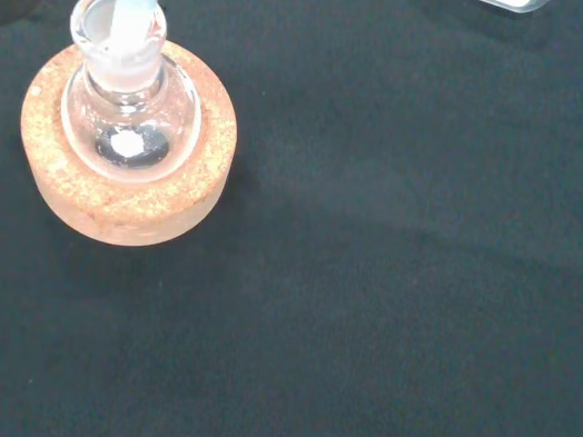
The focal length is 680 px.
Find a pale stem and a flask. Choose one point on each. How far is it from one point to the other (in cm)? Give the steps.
Pale stem: at (137, 7), depth ≈ 18.9 cm
Flask: at (130, 111), depth ≈ 23.3 cm
Offset across the image ≈ 2.3 cm
Depth offset = 23.3 - 18.9 = 4.4 cm
Total distance = √(offset across the image² + depth offset²) = √(2.3² + 4.4²) = 5.0 cm
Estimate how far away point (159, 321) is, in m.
0.257
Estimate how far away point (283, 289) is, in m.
0.270
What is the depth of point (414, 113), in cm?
31.0
